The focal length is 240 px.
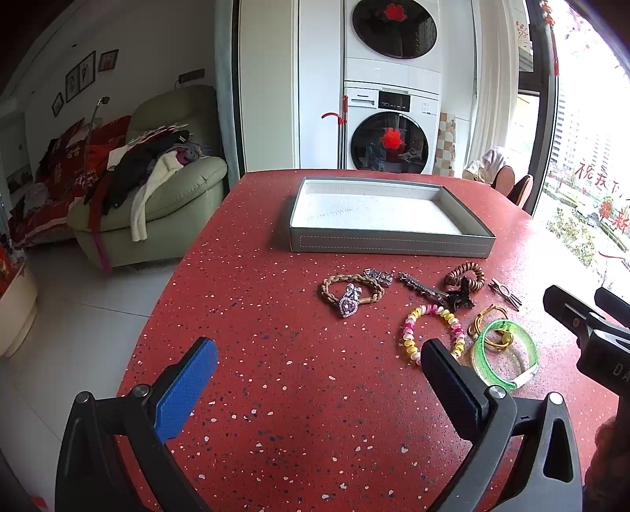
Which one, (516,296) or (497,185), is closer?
(516,296)

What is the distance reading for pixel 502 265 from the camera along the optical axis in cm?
28.7

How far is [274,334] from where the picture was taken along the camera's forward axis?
21.0cm

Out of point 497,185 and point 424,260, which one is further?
point 497,185

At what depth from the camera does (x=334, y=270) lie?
280 mm

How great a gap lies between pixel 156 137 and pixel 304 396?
1.355 meters

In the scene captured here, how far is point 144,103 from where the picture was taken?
1110 mm

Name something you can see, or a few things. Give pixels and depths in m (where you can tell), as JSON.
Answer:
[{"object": "pink-and-yellow beaded bracelet", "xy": [430, 326]}, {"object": "red speckled table", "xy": [275, 354], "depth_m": 0.193}, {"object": "green armchair", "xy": [169, 205], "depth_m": 0.881}, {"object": "purple heart charm", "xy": [350, 293], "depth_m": 0.229}]

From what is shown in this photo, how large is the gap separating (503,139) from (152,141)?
1.898 metres

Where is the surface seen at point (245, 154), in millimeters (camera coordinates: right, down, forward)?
(-373, -591, 1115)

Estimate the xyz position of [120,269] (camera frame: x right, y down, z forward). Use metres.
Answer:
(-1.220, 0.004, 1.143)

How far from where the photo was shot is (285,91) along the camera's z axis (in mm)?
907

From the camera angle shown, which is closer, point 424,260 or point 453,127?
point 424,260

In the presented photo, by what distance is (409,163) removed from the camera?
4.436 feet

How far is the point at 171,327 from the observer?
0.210 meters

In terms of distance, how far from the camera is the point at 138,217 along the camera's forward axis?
84.4 cm

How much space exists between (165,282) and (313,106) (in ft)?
4.207

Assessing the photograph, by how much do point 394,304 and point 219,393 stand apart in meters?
0.183
